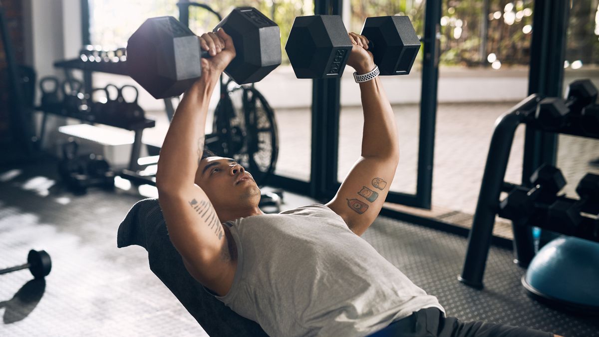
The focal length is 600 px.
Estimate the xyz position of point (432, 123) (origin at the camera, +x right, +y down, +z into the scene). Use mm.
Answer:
(680, -230, 3076)

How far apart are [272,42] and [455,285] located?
63.2 inches

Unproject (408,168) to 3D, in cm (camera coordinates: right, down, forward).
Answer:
(68, 0, 379)

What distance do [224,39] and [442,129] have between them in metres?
5.01

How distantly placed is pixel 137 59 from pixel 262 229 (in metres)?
0.43

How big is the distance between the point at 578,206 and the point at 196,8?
12.0ft

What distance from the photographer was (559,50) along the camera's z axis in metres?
2.56

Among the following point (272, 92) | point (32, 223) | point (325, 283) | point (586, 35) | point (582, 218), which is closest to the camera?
point (325, 283)

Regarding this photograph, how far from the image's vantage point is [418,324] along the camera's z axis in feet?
3.69

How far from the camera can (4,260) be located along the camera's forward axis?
8.32 feet

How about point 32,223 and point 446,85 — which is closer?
point 32,223

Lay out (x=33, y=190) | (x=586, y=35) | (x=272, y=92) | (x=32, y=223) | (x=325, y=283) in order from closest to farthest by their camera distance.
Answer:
(x=325, y=283) < (x=586, y=35) < (x=32, y=223) < (x=33, y=190) < (x=272, y=92)

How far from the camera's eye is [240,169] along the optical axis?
4.36ft

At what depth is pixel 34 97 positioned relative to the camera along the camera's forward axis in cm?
469

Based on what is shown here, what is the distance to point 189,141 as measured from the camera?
101cm

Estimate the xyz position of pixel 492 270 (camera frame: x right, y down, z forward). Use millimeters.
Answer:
(811, 429, 2523)

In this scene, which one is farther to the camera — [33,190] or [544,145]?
[33,190]

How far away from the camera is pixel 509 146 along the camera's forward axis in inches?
86.2

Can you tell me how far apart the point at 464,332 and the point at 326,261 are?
32cm

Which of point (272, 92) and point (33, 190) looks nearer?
point (33, 190)

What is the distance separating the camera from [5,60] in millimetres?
4789

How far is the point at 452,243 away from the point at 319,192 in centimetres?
99

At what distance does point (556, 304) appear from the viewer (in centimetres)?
216
